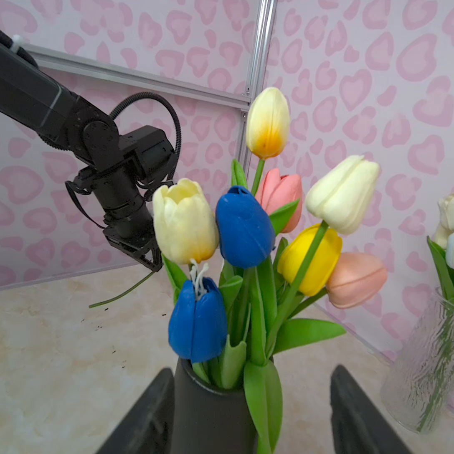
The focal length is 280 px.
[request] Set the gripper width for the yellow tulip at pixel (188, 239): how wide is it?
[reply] 3.2 centimetres
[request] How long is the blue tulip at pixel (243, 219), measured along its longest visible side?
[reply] 4.2 centimetres
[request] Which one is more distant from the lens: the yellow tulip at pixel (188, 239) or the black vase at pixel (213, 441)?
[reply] the black vase
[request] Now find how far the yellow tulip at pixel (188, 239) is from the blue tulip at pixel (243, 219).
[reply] 3.1 centimetres
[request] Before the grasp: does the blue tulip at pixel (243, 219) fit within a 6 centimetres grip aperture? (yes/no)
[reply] yes
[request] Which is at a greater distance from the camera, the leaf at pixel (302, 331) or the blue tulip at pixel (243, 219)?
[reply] the leaf
